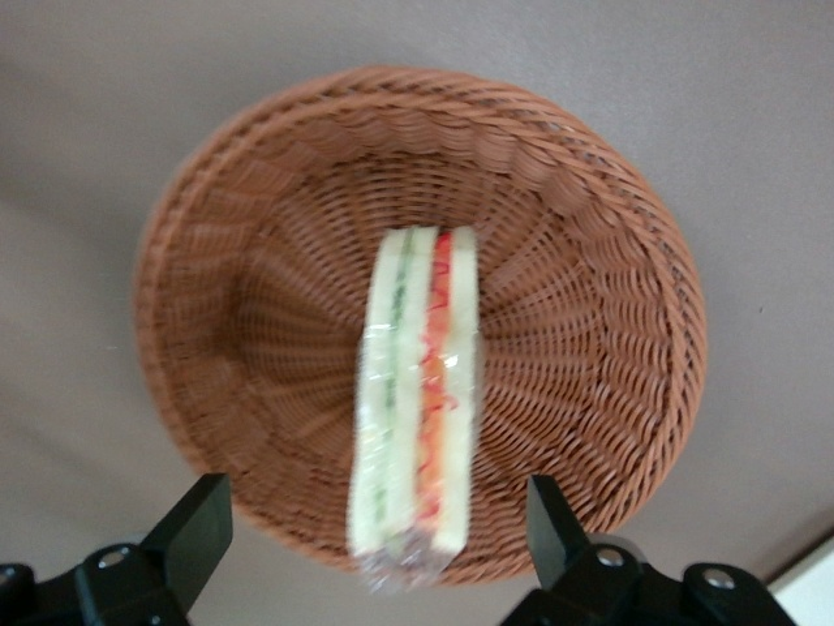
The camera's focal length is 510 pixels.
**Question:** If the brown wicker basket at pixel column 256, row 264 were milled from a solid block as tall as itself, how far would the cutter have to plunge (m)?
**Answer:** 0.044

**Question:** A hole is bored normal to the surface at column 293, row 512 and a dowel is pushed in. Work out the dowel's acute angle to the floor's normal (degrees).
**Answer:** 55

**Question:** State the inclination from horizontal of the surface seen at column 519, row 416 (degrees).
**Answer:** 4

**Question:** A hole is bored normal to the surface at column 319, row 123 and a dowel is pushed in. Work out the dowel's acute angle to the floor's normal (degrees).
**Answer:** 62

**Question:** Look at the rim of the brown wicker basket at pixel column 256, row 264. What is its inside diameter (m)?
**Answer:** 0.271

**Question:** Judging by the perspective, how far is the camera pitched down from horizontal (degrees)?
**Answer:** 67

